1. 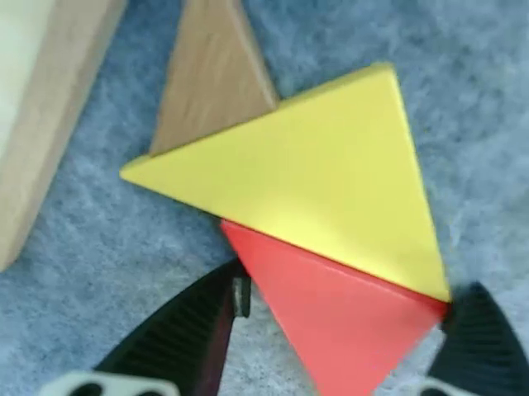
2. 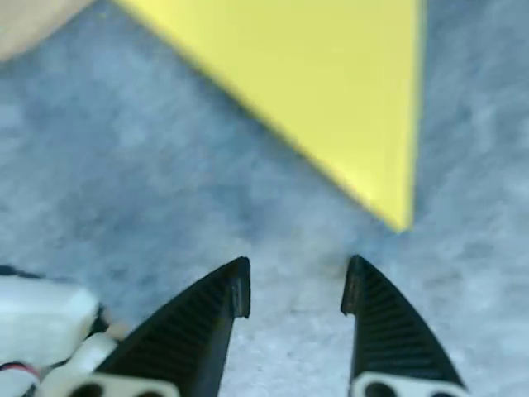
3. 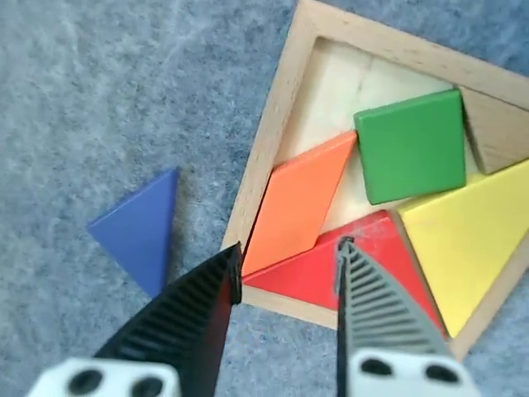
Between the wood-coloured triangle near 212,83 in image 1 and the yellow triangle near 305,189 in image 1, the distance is 3.3 cm.
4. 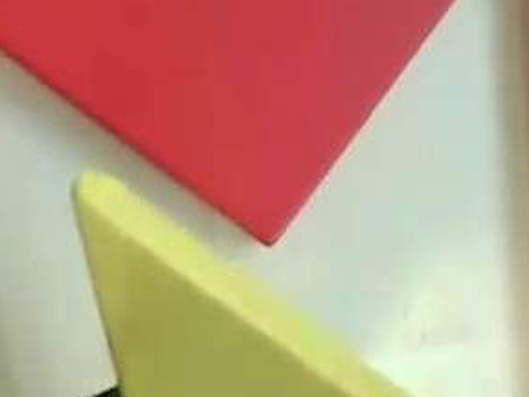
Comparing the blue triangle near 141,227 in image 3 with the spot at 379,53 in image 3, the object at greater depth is the blue triangle near 141,227 in image 3.
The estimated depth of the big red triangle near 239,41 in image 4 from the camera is 14.0 cm.
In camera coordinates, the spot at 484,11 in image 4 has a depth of 15.6 cm.
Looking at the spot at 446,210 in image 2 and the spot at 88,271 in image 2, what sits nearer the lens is the spot at 446,210 in image 2.
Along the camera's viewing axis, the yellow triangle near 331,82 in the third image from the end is 9.3 cm out.
